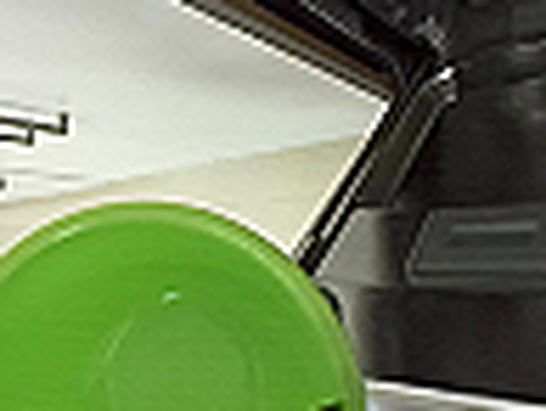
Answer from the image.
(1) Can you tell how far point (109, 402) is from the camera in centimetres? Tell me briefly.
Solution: Roughly 18.4 cm.
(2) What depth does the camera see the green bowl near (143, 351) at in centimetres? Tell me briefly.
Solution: Roughly 18.7 cm from the viewpoint.
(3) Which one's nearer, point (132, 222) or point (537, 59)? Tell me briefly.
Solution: I'd say point (132, 222).
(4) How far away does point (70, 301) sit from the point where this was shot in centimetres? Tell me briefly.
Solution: The camera is 17.8 cm from point (70, 301).
